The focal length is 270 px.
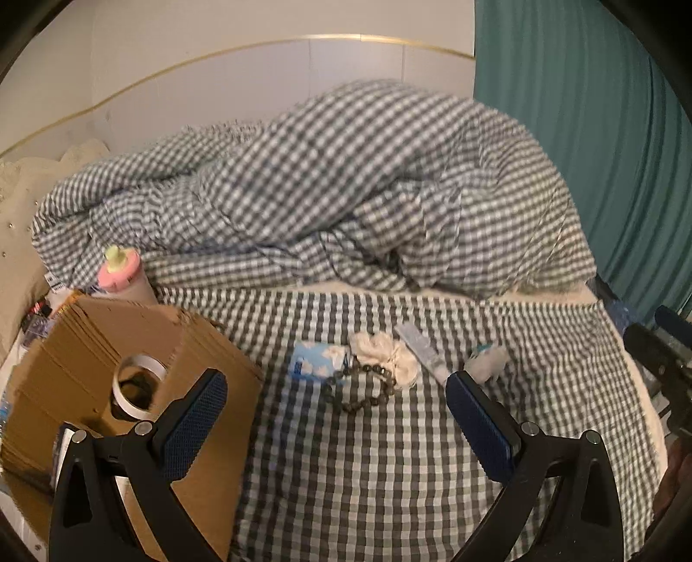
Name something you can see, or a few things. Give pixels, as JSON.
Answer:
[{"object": "bead bracelet", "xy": [361, 389]}, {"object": "cardboard box", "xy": [100, 359]}]

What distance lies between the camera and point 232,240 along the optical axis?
0.400 m

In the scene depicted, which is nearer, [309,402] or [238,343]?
[309,402]

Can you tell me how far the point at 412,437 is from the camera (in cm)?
26.9

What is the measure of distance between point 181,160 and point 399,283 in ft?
1.611

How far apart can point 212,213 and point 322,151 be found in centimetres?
19.3

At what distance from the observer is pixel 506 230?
0.342 meters

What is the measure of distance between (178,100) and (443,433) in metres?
1.562

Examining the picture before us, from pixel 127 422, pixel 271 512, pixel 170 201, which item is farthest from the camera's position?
pixel 170 201

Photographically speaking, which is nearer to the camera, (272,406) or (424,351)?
(272,406)

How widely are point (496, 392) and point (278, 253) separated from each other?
395 mm

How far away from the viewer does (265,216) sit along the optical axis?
1.252ft

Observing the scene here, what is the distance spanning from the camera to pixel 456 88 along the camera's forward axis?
0.821 meters

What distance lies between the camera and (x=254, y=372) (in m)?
0.264

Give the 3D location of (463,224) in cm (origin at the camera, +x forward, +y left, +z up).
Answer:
(34.4, -18.4, 10.3)

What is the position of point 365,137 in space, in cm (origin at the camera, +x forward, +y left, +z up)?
(30.8, -3.9, 21.1)

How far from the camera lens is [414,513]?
0.202 meters

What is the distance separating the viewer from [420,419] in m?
0.285
